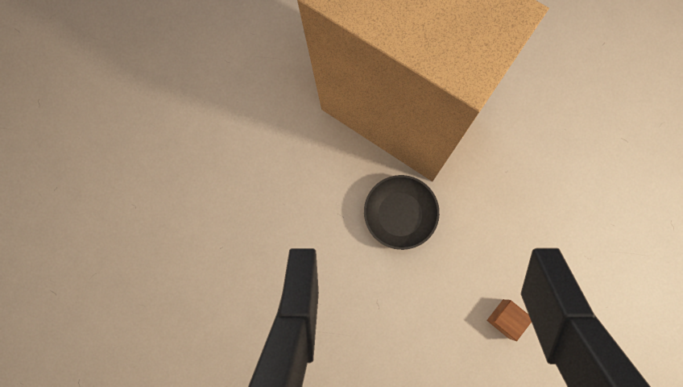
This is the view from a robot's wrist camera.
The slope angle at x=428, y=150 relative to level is 90 deg.
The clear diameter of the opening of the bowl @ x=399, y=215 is 75 millimeters.
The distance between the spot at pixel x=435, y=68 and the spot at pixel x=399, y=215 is 226 millimeters.
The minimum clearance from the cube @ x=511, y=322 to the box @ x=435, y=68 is 146 millimeters.
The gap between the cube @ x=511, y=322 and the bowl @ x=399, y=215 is 100 millimeters.
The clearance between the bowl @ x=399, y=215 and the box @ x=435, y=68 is 11 millimeters.
